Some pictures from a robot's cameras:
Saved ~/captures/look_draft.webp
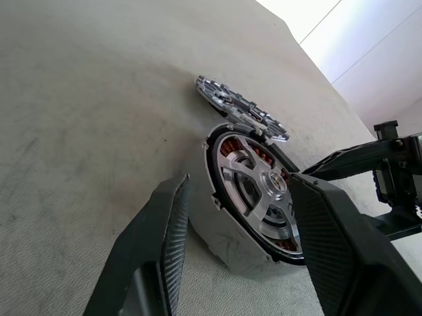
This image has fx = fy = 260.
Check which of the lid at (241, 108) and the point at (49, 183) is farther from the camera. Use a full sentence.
From the camera's viewpoint, the farther of the lid at (241, 108) and the point at (49, 183) is the lid at (241, 108).
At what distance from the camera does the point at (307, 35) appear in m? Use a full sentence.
From the viewpoint of this photo, the point at (307, 35) is 1.010 m away.
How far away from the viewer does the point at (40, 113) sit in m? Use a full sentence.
The range from the camera to the point at (40, 113) is 0.123 m.
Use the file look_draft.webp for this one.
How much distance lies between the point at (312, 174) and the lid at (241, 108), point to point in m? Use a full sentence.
The real-world distance between the point at (312, 174) and the lid at (241, 108) is approximately 0.080 m.
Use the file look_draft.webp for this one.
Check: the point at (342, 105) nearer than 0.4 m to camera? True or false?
false
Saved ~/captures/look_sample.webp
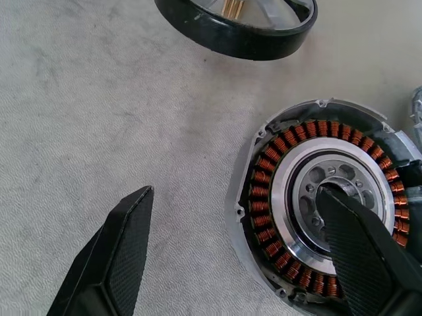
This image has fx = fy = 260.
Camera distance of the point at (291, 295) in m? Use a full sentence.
The photo places the point at (291, 295) at a depth of 0.107 m.
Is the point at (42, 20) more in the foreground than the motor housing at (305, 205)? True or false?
false
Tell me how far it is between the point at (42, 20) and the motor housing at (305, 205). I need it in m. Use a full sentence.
The distance of the point at (42, 20) from the motor housing at (305, 205) is about 0.177 m.
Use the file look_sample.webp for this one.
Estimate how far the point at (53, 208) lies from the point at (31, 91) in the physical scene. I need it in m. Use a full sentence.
The real-world distance between the point at (31, 91) and the point at (53, 208) is approximately 0.064 m.
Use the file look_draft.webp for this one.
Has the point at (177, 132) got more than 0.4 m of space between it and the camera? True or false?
false
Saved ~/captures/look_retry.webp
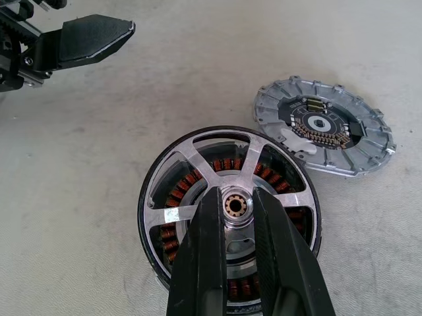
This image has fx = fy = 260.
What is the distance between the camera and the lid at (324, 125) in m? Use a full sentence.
The lid at (324, 125) sits 0.164 m from the camera.
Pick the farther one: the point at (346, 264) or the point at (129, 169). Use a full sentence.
In terms of distance to the camera, between the point at (346, 264) and the point at (129, 169) the larger belongs to the point at (129, 169).
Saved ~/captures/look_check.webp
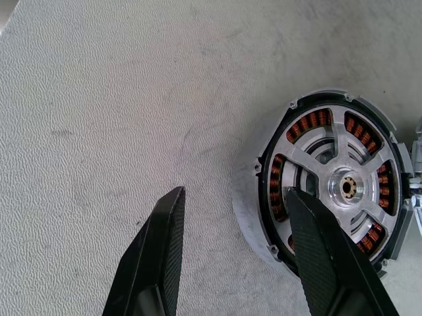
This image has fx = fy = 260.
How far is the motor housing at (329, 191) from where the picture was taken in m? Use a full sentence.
From where the picture was taken, the motor housing at (329, 191) is about 0.115 m away.
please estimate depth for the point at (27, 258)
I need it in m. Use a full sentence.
The point at (27, 258) appears at a camera distance of 0.101 m.
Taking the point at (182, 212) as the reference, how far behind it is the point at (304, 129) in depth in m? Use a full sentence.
From the camera, the point at (304, 129) is more distant than the point at (182, 212) by 0.028 m.
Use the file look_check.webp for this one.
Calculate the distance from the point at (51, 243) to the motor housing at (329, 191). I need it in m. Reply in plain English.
Straight-line distance, the point at (51, 243) to the motor housing at (329, 191): 0.119 m.
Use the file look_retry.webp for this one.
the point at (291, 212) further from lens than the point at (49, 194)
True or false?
false
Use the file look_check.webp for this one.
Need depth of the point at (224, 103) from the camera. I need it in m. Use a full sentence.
From the lens, the point at (224, 103) is about 0.135 m away.
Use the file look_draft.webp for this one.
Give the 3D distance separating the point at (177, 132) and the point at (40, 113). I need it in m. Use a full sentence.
The direct distance between the point at (177, 132) and the point at (40, 113) works out to 0.081 m.
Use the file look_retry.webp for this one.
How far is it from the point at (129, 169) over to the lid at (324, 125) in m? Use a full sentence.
The distance from the point at (129, 169) to the lid at (324, 125) is 0.135 m.
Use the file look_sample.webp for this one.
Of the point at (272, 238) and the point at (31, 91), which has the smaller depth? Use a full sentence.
For the point at (272, 238) versus the point at (31, 91), closer to the camera is the point at (272, 238).
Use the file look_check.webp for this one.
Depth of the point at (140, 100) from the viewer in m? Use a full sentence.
Relative to the camera, the point at (140, 100) sits at a depth of 0.123 m.
